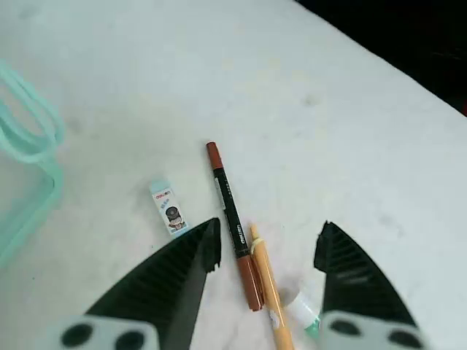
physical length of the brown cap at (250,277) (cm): 4.2
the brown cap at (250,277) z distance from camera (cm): 26.1
